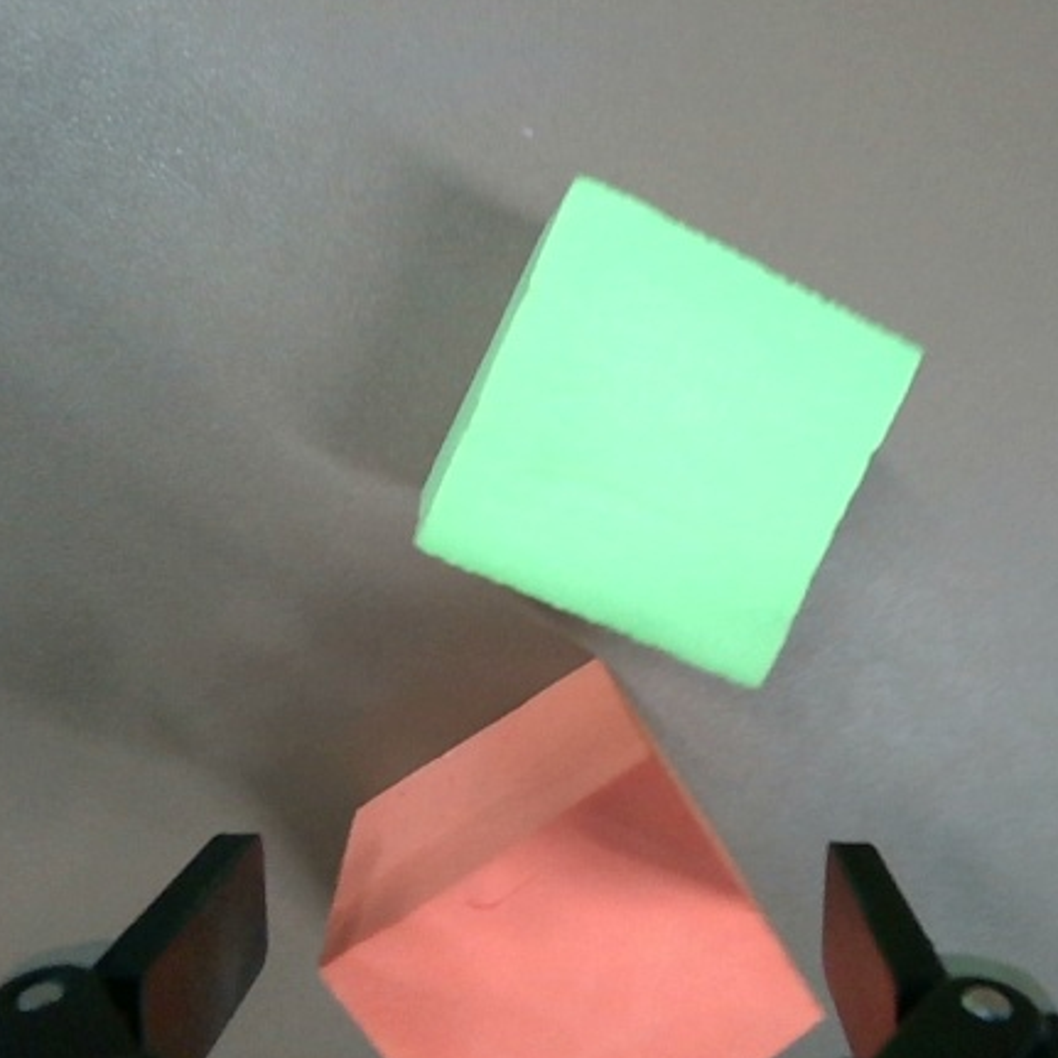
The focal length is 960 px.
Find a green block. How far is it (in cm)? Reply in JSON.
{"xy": [661, 423], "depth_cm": 14.4}
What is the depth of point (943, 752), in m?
0.226
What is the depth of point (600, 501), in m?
0.145
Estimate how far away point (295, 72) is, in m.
0.184
